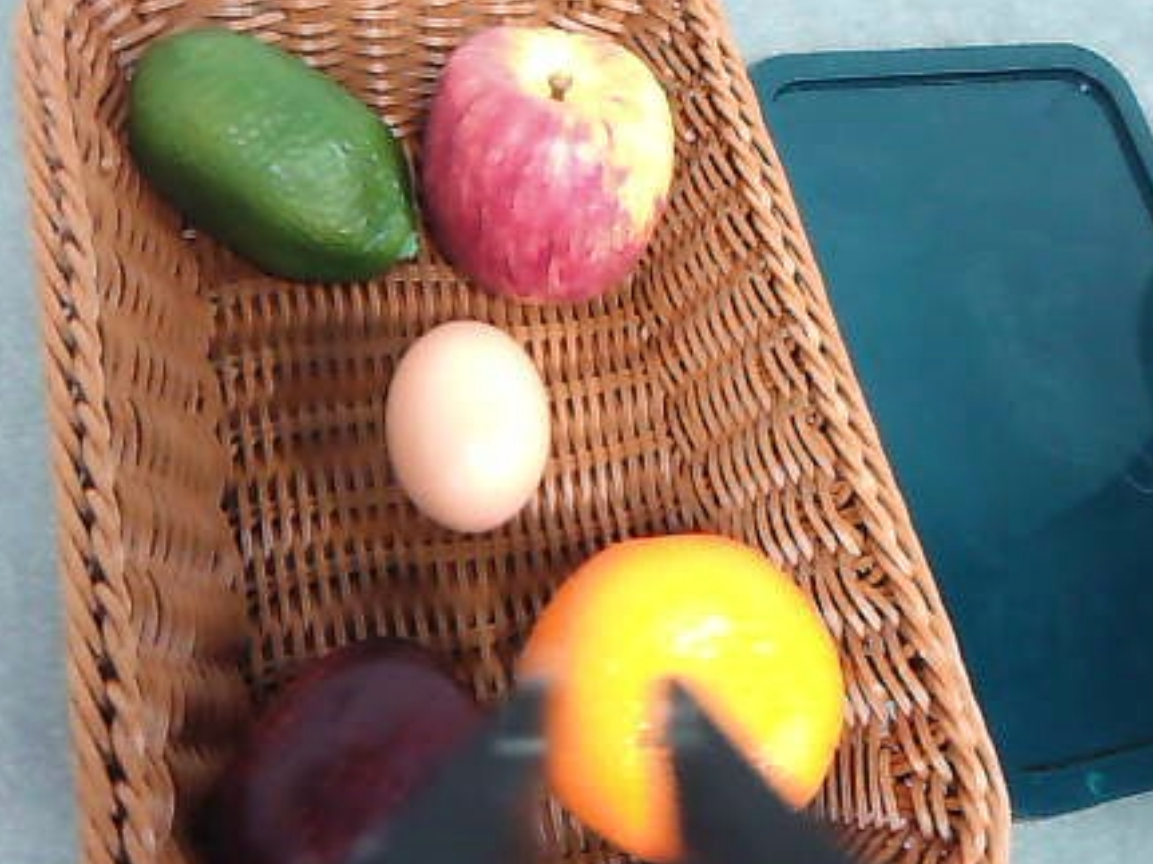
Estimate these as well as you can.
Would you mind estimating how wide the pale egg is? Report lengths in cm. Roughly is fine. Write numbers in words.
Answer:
Four centimetres.
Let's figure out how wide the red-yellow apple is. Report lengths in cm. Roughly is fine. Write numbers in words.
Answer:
Seven centimetres.
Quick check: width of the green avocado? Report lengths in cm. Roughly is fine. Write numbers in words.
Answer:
Five centimetres.
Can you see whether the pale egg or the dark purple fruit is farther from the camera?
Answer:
The pale egg.
